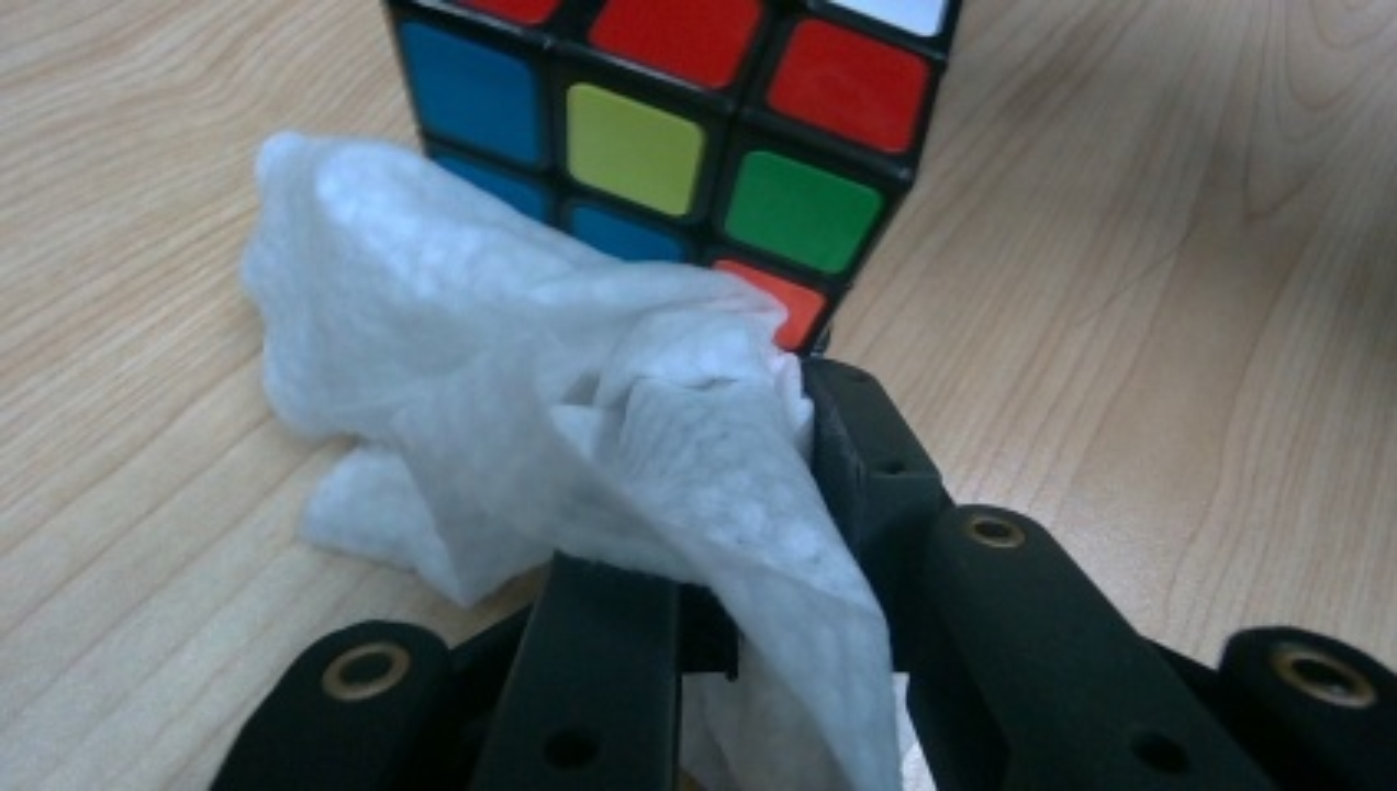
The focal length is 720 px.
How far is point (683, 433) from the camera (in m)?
0.07
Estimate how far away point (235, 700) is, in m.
0.09
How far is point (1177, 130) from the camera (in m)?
0.16
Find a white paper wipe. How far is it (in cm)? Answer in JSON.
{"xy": [561, 387], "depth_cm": 7.8}
